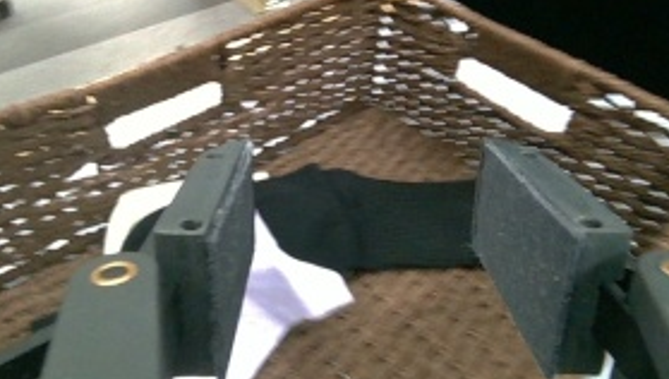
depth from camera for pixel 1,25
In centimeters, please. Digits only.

165

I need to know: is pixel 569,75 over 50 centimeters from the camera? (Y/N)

N

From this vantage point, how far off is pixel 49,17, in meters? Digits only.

1.69

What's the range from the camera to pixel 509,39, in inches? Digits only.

13

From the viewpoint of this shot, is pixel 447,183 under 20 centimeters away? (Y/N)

N

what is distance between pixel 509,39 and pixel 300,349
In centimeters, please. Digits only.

23

